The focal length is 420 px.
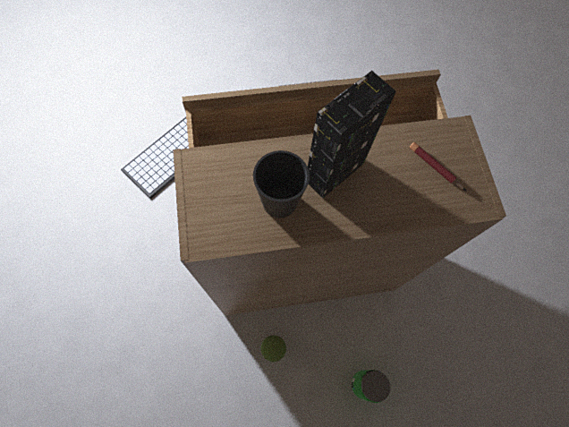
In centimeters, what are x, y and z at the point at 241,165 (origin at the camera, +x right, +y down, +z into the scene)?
(-6.4, -7.2, 62.6)

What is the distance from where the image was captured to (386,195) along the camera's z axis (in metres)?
0.616

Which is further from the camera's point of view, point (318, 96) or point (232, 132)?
point (232, 132)

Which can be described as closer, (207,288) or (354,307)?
(207,288)

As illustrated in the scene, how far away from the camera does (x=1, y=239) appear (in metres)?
1.157

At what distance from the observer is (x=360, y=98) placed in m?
0.463

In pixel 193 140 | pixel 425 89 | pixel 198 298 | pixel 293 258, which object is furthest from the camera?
pixel 198 298

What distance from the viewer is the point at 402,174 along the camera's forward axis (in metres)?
0.630

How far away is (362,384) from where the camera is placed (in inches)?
37.00

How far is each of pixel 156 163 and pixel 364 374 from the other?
808 millimetres

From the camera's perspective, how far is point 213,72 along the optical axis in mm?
1374

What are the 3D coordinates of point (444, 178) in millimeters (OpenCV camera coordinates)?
(238, -52, 629)

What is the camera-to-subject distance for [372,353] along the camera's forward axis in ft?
3.553

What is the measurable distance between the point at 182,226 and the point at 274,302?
48.3 cm

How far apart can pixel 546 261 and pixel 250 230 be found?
0.987 meters

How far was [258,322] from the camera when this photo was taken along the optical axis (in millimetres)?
1101

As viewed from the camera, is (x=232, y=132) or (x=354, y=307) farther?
(x=354, y=307)

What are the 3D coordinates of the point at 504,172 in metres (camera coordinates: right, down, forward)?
(0.666, -0.125, 1.280)

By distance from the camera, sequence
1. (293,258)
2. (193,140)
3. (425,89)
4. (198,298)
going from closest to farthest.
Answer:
1. (293,258)
2. (193,140)
3. (425,89)
4. (198,298)

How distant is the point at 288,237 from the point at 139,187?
75.9 centimetres

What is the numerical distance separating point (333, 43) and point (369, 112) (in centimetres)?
108.3

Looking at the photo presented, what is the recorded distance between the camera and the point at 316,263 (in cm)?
69.7

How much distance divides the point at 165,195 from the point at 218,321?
0.394m
